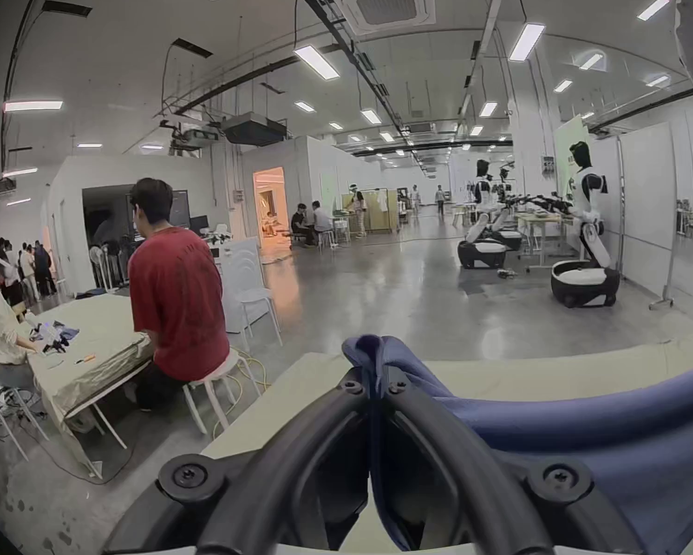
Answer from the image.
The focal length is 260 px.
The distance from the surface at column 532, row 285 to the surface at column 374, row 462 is 3.35 m.
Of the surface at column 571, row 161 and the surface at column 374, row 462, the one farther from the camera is the surface at column 571, row 161.
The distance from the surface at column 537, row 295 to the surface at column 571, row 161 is 2.22 m.
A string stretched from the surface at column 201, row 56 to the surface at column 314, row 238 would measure 5.56 m.
